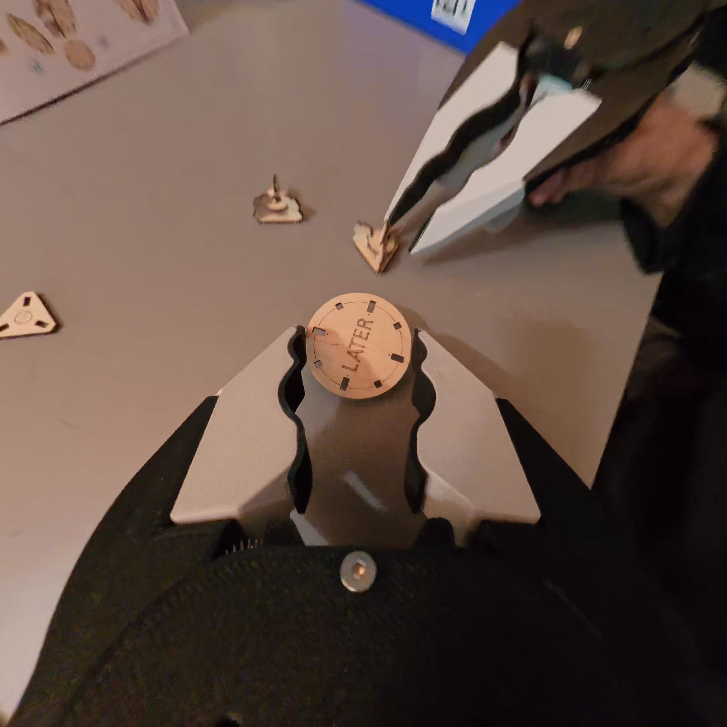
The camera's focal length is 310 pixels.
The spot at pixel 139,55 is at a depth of 25.1 centimeters.
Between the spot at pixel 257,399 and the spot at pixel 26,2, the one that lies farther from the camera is the spot at pixel 26,2.
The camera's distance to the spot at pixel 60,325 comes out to 16.4 centimeters.
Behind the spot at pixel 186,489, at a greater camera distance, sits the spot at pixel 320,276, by 12.8 centimeters.
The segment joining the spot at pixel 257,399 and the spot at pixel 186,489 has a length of 3.1 centimeters.
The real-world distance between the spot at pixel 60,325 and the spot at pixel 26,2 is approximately 22.6 centimeters.
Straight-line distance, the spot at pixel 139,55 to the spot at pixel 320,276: 25.9 centimeters.
